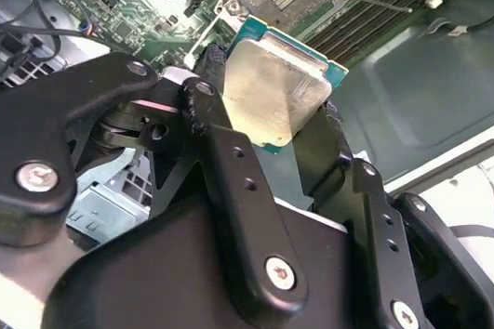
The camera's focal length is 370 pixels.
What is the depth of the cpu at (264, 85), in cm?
15.0
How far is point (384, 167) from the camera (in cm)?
23.9
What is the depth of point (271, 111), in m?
0.150
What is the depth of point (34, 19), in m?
0.312
